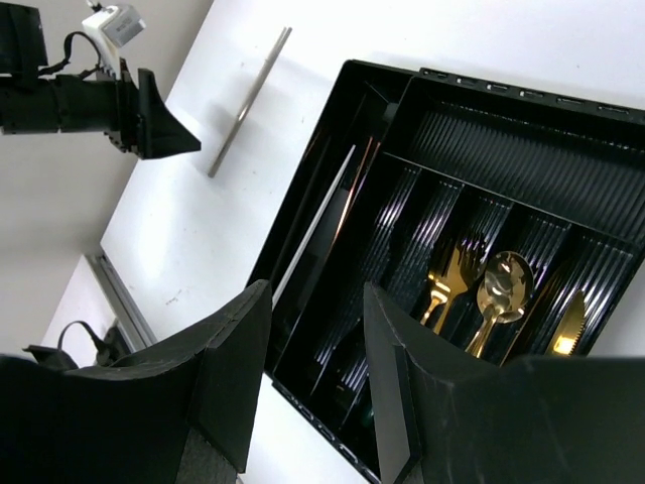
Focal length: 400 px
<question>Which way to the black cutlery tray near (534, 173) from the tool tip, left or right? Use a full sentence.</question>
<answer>From the hand's current position, the black cutlery tray near (534, 173) is to the right.</answer>
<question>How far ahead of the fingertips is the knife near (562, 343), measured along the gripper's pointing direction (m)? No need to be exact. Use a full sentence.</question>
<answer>The forward distance from the fingertips along the gripper's pointing direction to the knife near (562, 343) is 0.05m.</answer>
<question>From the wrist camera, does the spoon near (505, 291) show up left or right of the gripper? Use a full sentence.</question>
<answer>The lateral correction needed for the spoon near (505, 291) is to the right.</answer>
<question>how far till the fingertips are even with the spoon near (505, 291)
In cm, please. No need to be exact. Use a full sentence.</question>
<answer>The approach-axis offset between the TCP and the spoon near (505, 291) is 8cm.</answer>
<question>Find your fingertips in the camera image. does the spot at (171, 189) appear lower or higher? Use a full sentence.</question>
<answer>In the camera image, the spot at (171, 189) appears higher than the fingertips.</answer>
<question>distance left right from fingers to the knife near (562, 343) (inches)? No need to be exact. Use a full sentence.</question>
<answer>The lateral move that lines the hand up with the knife near (562, 343) is 7in right.</answer>
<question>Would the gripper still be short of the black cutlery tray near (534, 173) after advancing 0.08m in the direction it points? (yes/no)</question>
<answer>yes</answer>
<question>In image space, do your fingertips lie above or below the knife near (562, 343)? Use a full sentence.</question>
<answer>In the image, the fingertips are above the knife near (562, 343).</answer>
